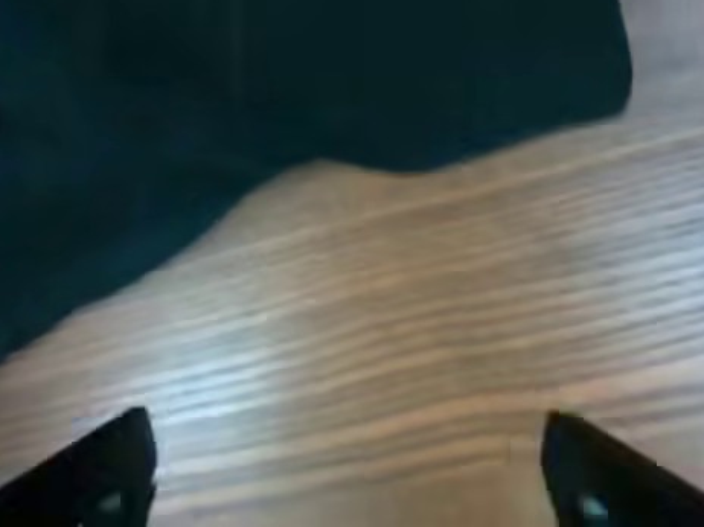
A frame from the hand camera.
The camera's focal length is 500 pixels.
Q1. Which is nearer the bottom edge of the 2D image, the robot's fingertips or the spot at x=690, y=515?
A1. The spot at x=690, y=515 is closer to the bottom edge than the robot's fingertips.

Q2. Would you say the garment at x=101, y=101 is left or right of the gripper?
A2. Left.

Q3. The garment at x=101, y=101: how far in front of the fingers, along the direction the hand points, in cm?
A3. The garment at x=101, y=101 is 13.1 cm ahead.

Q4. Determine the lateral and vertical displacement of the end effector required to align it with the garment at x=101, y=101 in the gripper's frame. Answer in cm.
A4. It's 10.4 cm to the left and 4.4 cm up in the gripper's frame.

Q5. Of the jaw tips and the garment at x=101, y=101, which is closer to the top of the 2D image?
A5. The garment at x=101, y=101 is nearer the top of the 2D image than the jaw tips.

